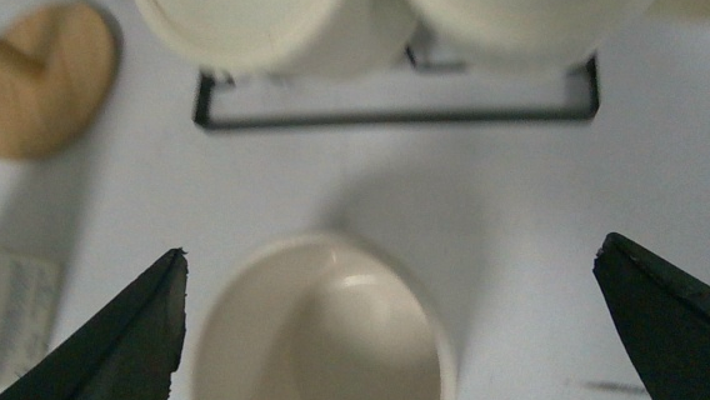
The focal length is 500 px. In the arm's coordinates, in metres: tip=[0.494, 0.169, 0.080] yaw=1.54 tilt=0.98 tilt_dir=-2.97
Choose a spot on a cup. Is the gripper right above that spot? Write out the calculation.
Cup: pixel (323, 340)
Spot straight below the gripper: (417, 298)
Error right in the picture ≈ -0.053 m
Error up in the picture ≈ -0.011 m
Picture right, in the arm's axes = (cos(yaw), sin(yaw)) = (cos(1.54), sin(1.54)) = (0.031, 1.000)
Picture up, in the arm's axes = (-sin(yaw), cos(yaw)) = (-1.000, 0.031)
Move = error right * picture right + error up * picture up = -0.053 * (0.031, 1.000) + (-0.011) * (-1.000, 0.031) = (0.009, -0.053) m
New position = tip + move = (0.494, 0.169) + (0.009, -0.053) = (0.503, 0.116) m
Length of the move = sqrt(0.009^2 + (-0.053)^2) = 0.054 m
Lined up (within 0.02 m)? 0.054 >= 0.02, so no
